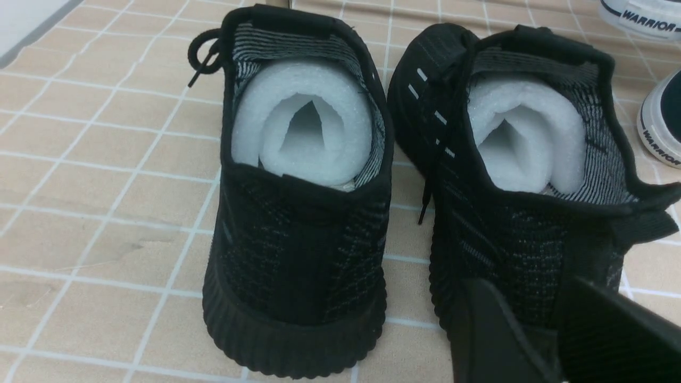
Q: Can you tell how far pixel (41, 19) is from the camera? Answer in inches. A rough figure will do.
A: It's about 17 inches away.
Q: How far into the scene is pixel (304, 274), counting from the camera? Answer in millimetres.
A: 196 millimetres from the camera.
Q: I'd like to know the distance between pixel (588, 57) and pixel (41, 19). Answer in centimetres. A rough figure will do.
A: approx 45 centimetres
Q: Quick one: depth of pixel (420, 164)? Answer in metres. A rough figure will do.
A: Around 0.32 metres.
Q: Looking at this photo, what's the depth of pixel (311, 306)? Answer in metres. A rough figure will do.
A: Its depth is about 0.20 metres.
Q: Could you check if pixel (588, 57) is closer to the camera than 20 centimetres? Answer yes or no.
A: No.
